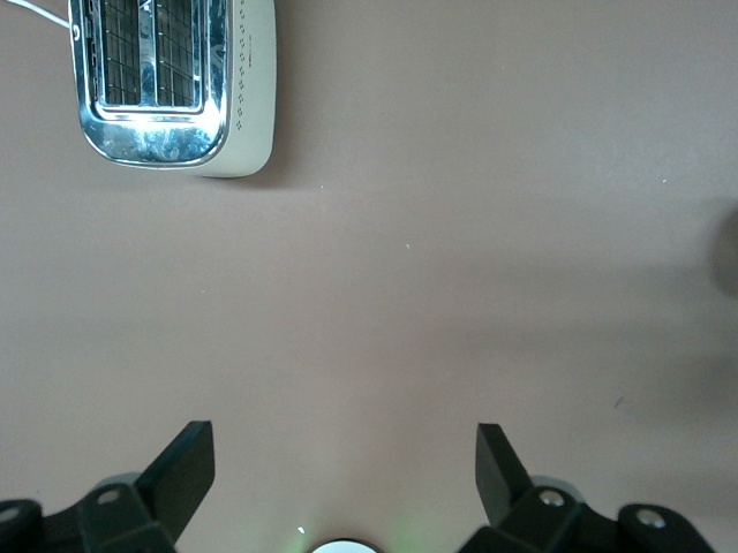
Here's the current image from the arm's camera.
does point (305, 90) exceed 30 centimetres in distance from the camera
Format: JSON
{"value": true}
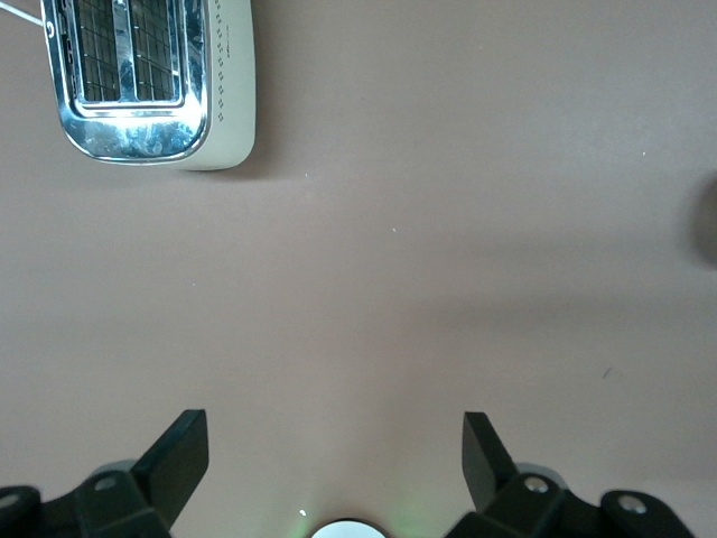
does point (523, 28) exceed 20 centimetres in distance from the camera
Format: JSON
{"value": true}
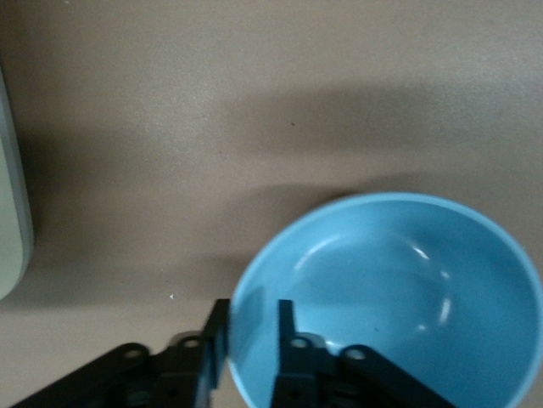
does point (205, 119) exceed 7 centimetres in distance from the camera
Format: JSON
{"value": true}
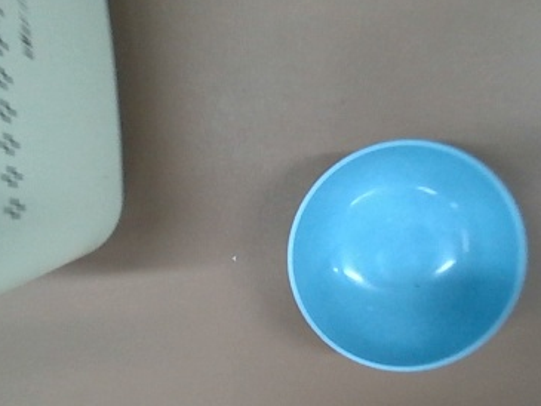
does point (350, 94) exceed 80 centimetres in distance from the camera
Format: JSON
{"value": false}
